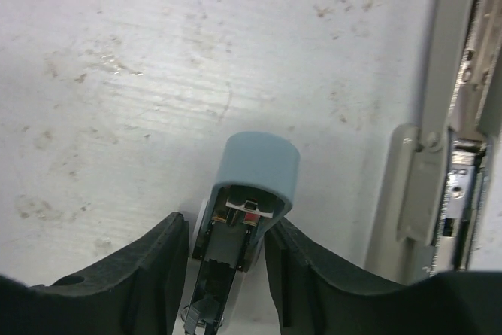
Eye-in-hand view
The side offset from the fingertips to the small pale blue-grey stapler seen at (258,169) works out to 1.1 cm right.
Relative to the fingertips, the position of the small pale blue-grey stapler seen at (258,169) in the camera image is higher.
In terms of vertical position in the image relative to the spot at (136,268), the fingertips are further up.
